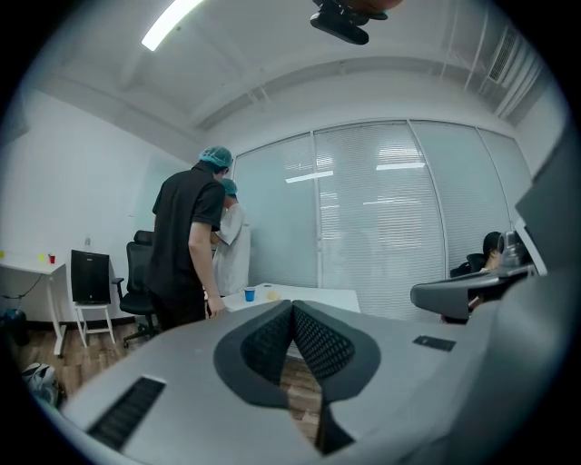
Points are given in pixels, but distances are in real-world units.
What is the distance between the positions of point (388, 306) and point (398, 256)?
15.87 inches

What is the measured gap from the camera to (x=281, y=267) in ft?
4.081

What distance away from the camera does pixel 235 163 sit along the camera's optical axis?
5.619 feet

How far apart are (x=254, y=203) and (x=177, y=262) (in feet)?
3.610

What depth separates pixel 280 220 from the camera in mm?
1324

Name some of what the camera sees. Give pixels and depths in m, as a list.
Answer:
- white table (313, 296): 0.845 m
- small blue cup (251, 294): 0.743 m

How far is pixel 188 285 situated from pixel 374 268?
118.8 cm

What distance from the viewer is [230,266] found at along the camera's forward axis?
33.96 inches

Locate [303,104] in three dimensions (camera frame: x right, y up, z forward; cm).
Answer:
(19.1, 166.2, 144.5)

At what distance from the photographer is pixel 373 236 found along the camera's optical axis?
3.229ft

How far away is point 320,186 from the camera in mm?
1212

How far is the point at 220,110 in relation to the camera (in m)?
1.887

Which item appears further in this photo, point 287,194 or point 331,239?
point 287,194

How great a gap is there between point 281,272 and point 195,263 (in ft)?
2.804

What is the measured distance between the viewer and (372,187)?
3.397 feet

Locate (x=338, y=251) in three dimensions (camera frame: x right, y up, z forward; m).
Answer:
(0.398, -0.178, 1.071)

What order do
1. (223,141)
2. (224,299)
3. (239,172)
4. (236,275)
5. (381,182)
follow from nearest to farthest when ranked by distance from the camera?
1. (224,299)
2. (236,275)
3. (381,182)
4. (239,172)
5. (223,141)

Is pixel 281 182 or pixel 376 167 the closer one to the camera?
pixel 376 167
